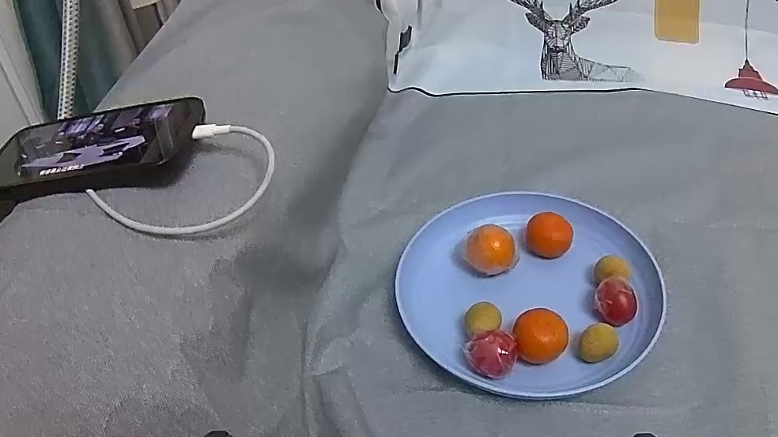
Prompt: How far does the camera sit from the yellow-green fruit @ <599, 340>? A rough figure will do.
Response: The camera is 39 cm from the yellow-green fruit @ <599, 340>.

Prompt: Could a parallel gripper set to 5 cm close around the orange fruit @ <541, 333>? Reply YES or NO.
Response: YES

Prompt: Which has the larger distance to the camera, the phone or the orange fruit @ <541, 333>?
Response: The orange fruit is further away.

